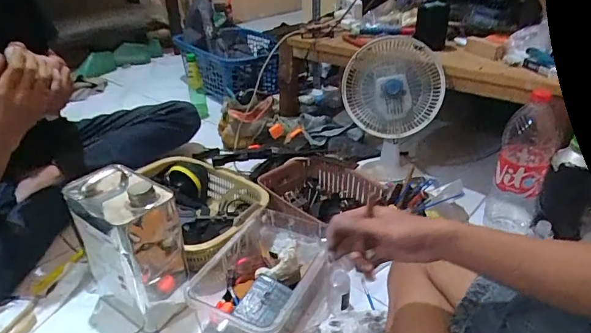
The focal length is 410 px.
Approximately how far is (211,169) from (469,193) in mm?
635

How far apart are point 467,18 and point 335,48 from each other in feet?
1.39

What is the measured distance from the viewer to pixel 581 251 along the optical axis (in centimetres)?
48.3

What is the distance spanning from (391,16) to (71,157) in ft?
3.21

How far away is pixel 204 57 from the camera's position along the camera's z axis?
4.777 ft

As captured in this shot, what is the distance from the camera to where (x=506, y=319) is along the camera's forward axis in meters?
0.52

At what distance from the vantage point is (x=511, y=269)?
1.617 ft

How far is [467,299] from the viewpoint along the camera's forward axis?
1.818ft

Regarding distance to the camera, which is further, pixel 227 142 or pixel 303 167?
pixel 227 142

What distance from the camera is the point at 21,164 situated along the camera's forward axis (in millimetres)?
1025

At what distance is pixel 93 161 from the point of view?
110.4cm

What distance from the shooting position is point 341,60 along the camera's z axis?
1173 millimetres

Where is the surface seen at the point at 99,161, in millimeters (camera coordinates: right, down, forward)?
(-526, -12, 1112)

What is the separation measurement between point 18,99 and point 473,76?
0.86 meters

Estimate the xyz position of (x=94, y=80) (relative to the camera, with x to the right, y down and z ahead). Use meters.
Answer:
(-0.839, -0.359, 1.729)

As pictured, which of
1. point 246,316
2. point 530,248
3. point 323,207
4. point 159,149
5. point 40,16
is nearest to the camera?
point 530,248

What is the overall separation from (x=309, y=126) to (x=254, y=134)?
0.17 meters

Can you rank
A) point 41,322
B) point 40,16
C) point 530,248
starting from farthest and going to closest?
point 40,16 > point 41,322 > point 530,248

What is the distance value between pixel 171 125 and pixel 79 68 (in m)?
0.75

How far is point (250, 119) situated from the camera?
4.087ft

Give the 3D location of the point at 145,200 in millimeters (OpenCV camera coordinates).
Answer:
(-227, 51, 625)

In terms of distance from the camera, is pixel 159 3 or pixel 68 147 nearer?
pixel 68 147

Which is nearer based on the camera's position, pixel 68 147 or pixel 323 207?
pixel 323 207
